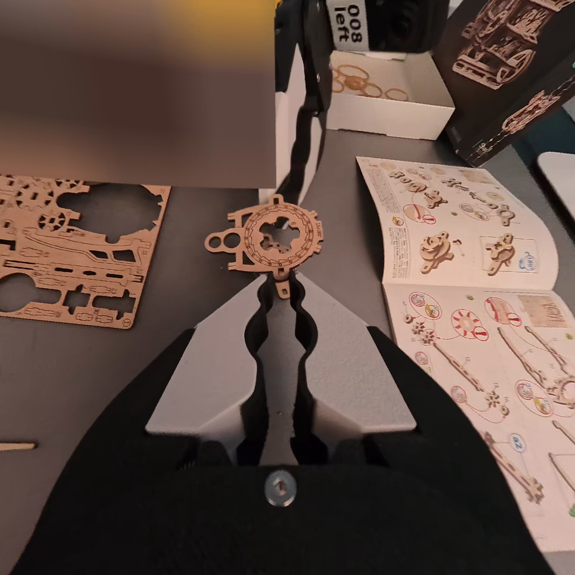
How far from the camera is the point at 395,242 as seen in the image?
0.205 m

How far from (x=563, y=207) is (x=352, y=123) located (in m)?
0.227

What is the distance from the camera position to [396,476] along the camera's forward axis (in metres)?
0.051

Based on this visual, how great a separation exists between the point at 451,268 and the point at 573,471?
137mm

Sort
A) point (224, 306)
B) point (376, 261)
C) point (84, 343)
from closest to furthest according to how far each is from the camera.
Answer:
point (224, 306)
point (84, 343)
point (376, 261)

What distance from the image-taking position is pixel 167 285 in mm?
182

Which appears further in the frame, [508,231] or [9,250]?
[508,231]

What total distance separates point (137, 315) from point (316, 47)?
0.221 meters

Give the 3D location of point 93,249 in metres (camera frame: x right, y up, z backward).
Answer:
(-0.126, 0.024, -0.176)

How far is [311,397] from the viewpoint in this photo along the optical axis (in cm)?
7.0

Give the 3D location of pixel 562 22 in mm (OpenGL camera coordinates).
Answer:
(211, 203, -220)

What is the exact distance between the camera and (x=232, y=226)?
0.700ft

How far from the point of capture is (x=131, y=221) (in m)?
0.204

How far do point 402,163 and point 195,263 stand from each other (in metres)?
0.224

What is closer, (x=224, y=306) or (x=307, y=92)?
(x=224, y=306)

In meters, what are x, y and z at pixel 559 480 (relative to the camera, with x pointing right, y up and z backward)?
(0.152, -0.108, -0.149)

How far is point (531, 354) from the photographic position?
0.613 ft

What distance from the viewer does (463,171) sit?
28.2 centimetres

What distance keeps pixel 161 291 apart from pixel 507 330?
24.2 cm

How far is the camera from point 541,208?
0.889 feet

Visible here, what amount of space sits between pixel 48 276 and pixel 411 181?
0.290 meters

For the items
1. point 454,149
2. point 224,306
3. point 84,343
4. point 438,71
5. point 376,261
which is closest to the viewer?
point 224,306

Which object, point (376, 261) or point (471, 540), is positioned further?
point (376, 261)
